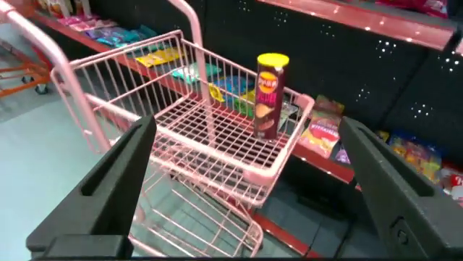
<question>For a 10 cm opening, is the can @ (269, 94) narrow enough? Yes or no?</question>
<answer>Yes</answer>
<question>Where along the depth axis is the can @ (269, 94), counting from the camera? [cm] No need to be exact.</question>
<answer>Approximately 54 cm</answer>
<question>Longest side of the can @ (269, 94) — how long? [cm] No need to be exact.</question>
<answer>Approximately 21 cm</answer>
